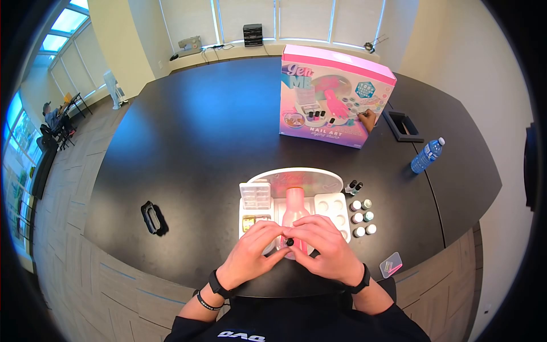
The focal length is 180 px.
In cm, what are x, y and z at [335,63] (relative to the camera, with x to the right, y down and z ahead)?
(15.8, -25.3, 35.4)

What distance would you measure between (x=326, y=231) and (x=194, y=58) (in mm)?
2741

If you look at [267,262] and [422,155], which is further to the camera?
[422,155]

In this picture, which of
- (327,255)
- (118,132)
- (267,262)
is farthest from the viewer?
(118,132)

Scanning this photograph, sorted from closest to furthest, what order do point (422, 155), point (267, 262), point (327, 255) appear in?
1. point (327, 255)
2. point (267, 262)
3. point (422, 155)

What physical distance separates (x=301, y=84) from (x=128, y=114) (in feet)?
8.682

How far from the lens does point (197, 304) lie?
0.841 feet

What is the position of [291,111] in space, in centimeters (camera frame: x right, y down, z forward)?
(6.3, -17.1, 52.3)

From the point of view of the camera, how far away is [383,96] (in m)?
0.384

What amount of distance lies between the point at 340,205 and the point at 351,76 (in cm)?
34.3

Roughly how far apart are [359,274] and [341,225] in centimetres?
17.9

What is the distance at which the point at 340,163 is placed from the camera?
58.1 centimetres

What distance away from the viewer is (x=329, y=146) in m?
0.604

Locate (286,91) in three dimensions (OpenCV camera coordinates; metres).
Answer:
(0.045, -0.213, 0.460)

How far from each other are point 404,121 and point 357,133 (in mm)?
495

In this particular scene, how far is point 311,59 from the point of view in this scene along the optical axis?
14.25 inches

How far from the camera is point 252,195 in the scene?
423 millimetres

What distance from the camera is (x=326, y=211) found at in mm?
439

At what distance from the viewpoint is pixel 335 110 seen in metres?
0.476

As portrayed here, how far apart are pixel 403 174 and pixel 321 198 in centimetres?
39.9

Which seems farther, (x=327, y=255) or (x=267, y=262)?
(x=267, y=262)

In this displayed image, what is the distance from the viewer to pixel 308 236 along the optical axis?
9.67 inches
